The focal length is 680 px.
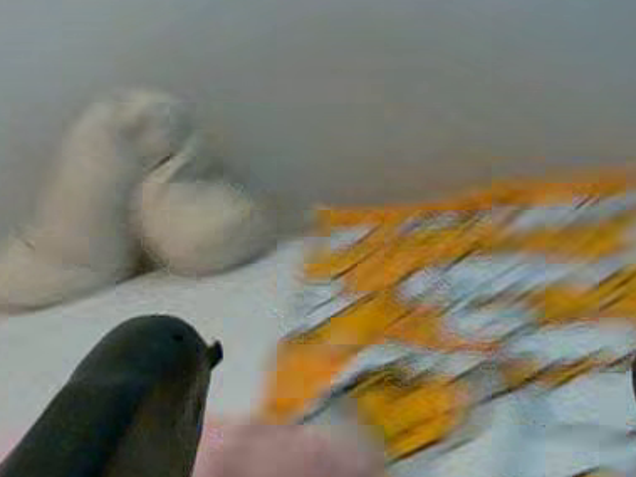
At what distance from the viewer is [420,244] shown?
97.4 cm

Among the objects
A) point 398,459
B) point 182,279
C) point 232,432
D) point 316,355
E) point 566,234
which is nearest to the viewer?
point 232,432

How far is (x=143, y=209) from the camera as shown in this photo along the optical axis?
3.673ft

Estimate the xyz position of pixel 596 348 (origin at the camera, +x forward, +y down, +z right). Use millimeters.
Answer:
(584, 98, 246)

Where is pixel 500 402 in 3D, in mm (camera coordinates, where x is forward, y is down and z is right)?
(528, 130, 144)

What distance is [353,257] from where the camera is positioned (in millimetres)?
982

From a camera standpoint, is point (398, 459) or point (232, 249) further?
point (232, 249)

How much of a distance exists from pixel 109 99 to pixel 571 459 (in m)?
0.919

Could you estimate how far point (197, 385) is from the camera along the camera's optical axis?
0.318 feet

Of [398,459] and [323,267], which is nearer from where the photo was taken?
[398,459]

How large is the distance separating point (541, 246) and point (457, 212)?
0.242 meters

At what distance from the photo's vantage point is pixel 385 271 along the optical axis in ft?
2.945

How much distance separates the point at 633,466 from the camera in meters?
0.422

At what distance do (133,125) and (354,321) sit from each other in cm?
54.0

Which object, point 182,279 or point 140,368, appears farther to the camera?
point 182,279

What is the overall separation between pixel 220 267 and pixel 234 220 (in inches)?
2.98

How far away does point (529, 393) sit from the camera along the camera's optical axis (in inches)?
20.92

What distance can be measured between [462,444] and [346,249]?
1.866 ft

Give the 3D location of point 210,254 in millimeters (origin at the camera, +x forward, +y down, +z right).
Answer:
(1073, 27, -164)

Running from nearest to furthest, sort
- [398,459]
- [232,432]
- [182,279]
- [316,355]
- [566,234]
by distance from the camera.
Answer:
[232,432]
[398,459]
[316,355]
[566,234]
[182,279]

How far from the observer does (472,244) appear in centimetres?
92.6

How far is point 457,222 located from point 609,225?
0.230 meters

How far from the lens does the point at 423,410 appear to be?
0.541 metres
